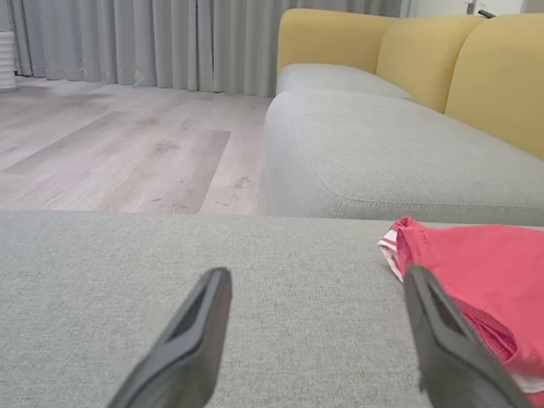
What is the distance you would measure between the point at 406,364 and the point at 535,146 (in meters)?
1.003

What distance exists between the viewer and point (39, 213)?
449mm

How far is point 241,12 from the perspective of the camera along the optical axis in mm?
3524

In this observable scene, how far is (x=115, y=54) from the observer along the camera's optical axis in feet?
11.916

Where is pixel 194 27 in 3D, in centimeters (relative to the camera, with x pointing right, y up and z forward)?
(-59.1, 136.5, 356.2)

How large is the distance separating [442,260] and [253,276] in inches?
5.34

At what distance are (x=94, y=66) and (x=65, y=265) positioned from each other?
372.1 centimetres

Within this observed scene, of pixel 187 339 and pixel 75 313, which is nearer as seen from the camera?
pixel 187 339

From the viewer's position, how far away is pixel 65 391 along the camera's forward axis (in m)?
0.220

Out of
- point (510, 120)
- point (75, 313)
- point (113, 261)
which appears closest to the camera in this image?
point (75, 313)

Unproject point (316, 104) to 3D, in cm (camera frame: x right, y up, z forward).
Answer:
(12.7, 27.5, 122.8)

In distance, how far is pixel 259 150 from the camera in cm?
213.0

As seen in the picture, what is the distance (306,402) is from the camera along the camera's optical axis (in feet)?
0.698

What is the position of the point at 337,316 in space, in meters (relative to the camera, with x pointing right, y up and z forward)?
(0.043, -0.074, 0.278)

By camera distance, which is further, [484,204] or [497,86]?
[497,86]

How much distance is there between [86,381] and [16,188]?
1.445 metres

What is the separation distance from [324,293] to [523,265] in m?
0.137

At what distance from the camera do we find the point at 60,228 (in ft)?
1.343

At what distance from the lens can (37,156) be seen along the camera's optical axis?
180.7 cm

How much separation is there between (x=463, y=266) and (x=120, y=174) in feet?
5.100

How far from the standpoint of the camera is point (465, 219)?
0.641 metres

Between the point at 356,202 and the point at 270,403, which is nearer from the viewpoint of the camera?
the point at 270,403

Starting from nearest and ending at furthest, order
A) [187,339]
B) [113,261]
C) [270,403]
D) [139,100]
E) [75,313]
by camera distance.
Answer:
[187,339]
[270,403]
[75,313]
[113,261]
[139,100]
